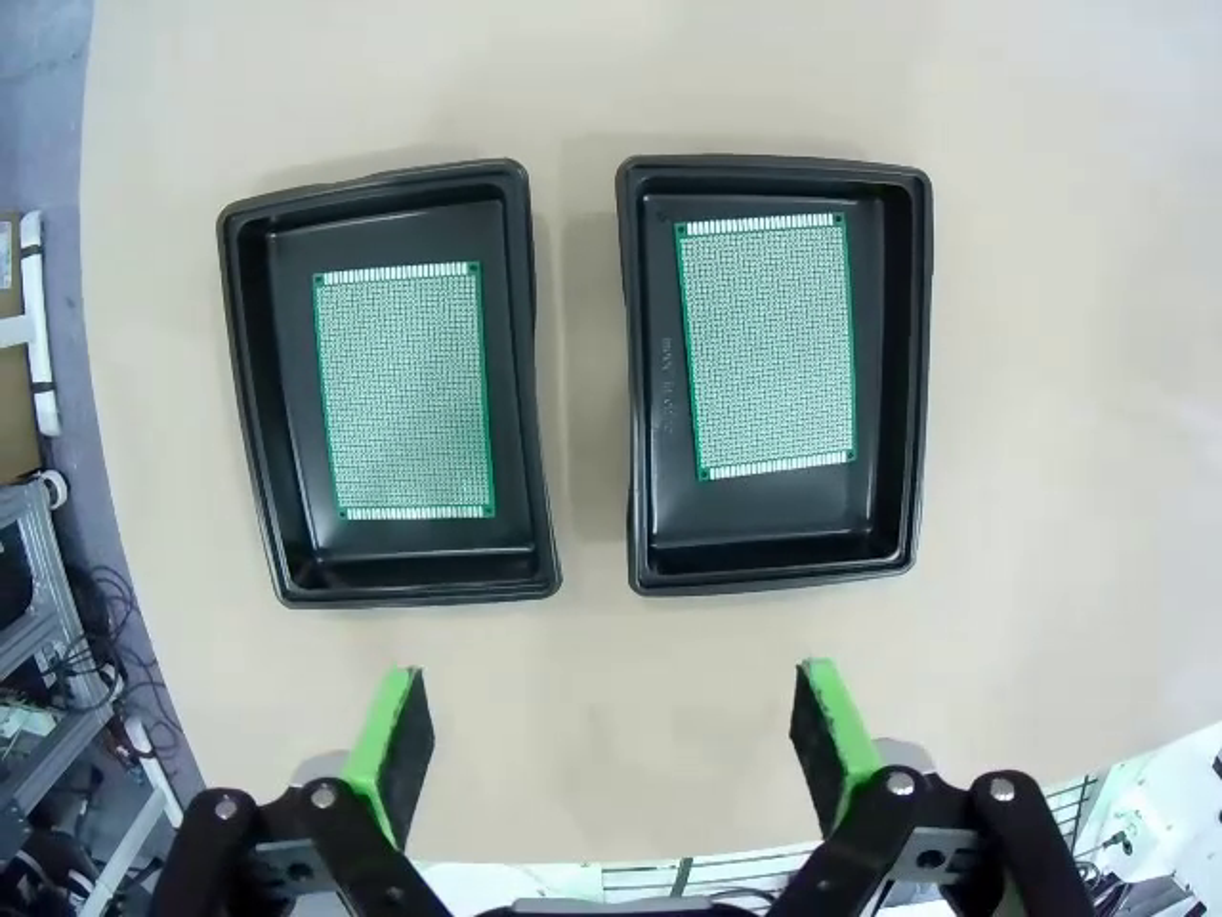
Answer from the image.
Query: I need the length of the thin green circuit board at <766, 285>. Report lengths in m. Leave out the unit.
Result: 0.120
